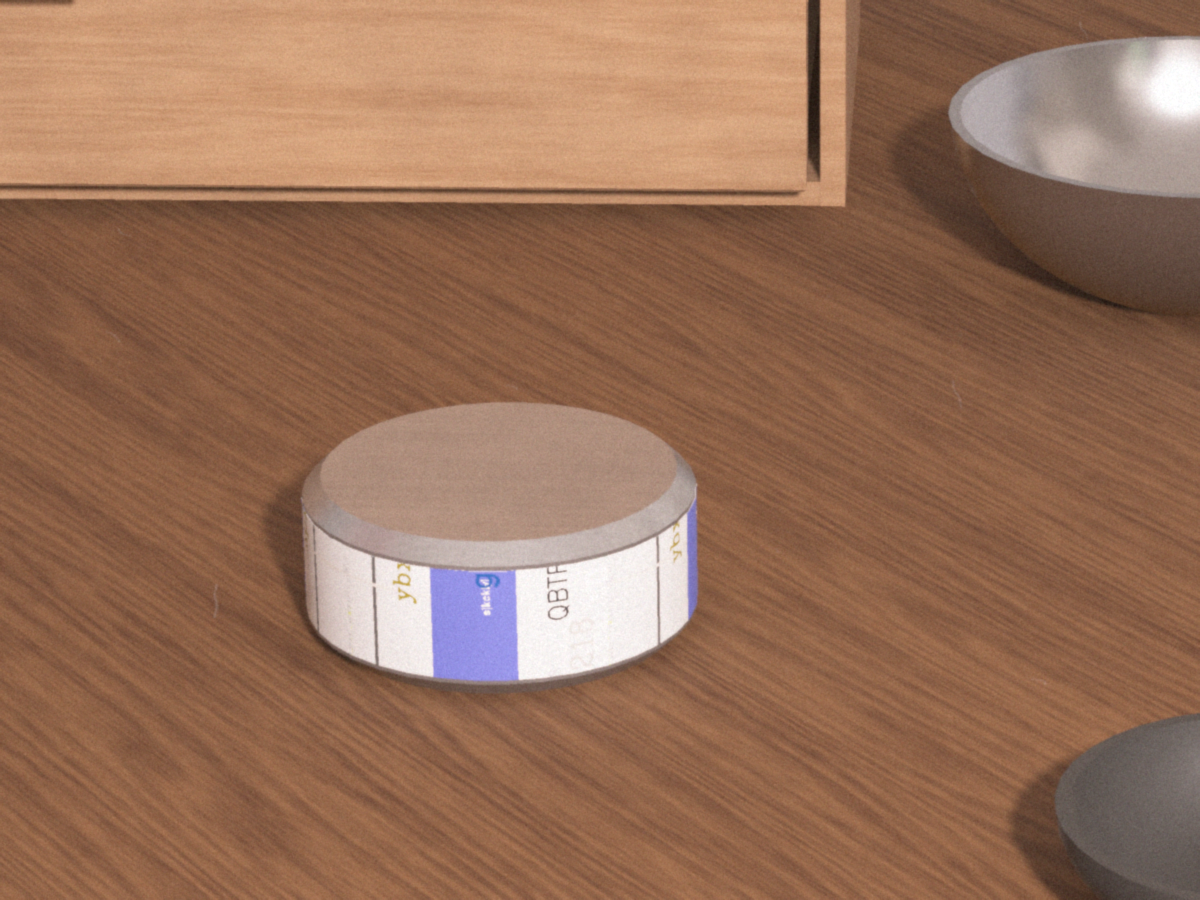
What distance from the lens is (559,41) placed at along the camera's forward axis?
1.27 metres

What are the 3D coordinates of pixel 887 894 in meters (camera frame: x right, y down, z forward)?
(0.055, 0.086, 0.932)

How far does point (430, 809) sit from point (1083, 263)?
295 mm

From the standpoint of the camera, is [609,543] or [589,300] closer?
[609,543]

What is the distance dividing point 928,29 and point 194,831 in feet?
1.79

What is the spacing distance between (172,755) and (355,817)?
0.05 m

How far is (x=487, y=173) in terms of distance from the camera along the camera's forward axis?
1285 mm

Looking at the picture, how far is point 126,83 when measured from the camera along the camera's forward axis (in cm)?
128.3

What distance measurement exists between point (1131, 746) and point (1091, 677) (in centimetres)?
8.1

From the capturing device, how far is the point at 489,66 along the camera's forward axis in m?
1.27

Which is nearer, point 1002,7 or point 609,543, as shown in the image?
point 609,543

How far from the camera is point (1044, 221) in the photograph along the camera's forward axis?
118.8 cm

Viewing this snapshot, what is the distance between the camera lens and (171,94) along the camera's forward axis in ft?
4.21

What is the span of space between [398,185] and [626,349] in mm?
117

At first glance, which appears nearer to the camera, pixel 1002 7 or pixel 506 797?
pixel 506 797

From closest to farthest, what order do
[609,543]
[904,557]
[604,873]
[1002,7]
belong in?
[604,873]
[609,543]
[904,557]
[1002,7]

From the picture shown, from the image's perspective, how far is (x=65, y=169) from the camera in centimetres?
129.3

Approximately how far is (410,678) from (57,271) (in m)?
0.28

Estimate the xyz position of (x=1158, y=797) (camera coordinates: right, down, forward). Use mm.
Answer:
(109, 68, 941)

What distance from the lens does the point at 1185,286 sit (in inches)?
46.66

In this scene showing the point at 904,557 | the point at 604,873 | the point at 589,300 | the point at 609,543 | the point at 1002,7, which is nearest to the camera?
the point at 604,873

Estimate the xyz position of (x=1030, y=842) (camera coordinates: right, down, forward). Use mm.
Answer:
(85, 77, 951)

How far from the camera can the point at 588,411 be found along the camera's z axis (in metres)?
1.07
